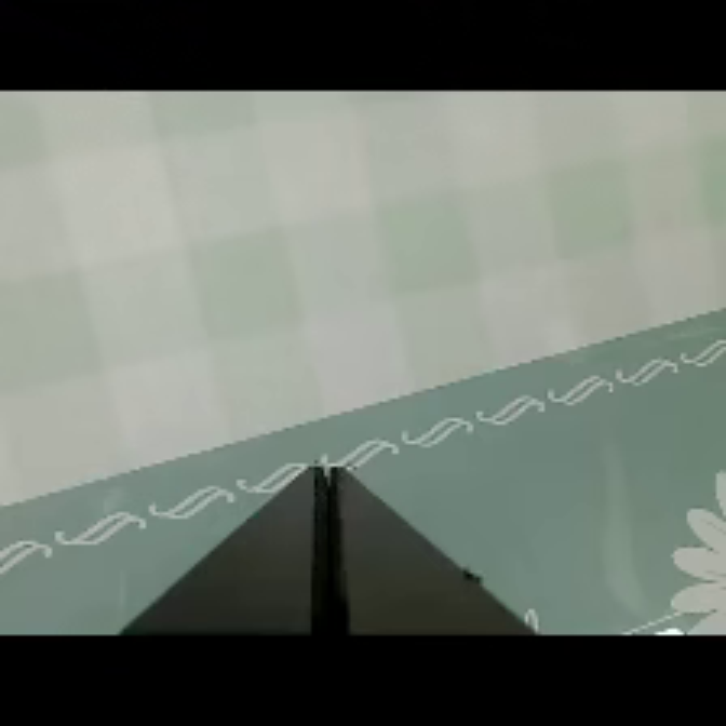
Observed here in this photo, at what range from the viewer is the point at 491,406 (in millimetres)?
332

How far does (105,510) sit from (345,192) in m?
0.153

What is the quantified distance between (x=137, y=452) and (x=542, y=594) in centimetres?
18.6

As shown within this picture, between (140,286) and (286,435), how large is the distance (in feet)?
0.263

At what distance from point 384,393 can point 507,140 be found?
0.388 ft

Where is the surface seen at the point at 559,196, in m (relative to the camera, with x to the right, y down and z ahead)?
(0.095, -0.077, 0.334)

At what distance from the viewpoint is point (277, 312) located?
0.997 feet

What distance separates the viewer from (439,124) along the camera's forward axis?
0.318m

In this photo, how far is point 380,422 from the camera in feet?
1.046

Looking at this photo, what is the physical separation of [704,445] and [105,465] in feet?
0.877

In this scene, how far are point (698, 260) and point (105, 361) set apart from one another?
0.865 feet

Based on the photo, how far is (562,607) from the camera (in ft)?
1.136

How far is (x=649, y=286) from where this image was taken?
34.9 centimetres

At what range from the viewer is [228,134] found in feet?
0.966

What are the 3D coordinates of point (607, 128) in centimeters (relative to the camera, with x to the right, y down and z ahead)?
(11.7, -10.8, 33.9)

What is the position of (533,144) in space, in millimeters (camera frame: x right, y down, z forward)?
(82, -98, 329)

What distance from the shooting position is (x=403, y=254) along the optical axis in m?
0.317

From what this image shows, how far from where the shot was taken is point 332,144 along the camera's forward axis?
306mm
